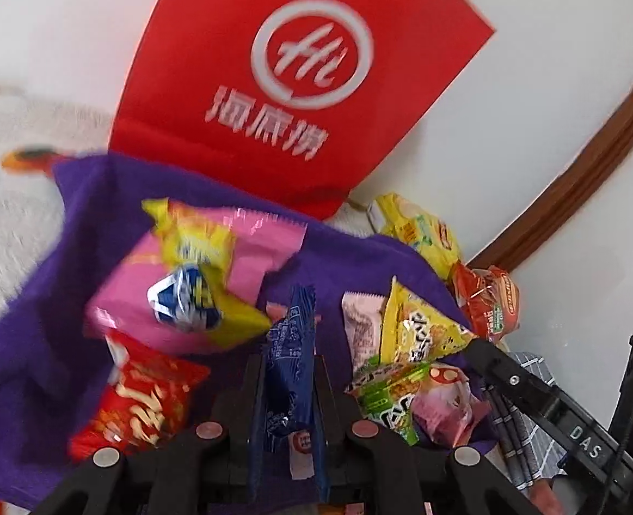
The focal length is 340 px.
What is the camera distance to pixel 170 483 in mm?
50

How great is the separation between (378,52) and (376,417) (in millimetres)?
243

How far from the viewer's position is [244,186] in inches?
10.97

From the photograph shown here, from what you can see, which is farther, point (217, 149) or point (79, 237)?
point (217, 149)

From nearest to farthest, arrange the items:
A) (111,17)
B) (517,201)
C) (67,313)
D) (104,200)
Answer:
(67,313) < (104,200) < (111,17) < (517,201)

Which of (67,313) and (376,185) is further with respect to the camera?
(376,185)

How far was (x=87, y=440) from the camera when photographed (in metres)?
0.094

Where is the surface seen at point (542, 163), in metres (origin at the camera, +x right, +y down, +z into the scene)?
(0.428, -0.181, 0.506)

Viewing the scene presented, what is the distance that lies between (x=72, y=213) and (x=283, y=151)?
168mm

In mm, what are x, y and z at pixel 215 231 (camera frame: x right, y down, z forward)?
(-50, -13, 160)

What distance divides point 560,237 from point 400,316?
54.6cm

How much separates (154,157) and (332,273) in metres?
0.182

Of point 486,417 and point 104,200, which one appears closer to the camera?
point 104,200

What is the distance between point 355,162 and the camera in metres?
0.289

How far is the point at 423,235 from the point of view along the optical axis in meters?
0.399

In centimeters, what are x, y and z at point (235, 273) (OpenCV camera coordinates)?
(-4.4, 0.9, 17.8)

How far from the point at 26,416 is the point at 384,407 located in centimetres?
17.7

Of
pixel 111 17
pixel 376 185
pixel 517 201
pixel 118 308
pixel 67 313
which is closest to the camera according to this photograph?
pixel 67 313

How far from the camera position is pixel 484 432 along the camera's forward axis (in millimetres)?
227

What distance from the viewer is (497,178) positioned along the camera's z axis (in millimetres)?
514

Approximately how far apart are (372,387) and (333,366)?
5.7 cm

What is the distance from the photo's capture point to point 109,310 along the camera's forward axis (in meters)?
0.142

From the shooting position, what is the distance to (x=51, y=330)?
10.2cm
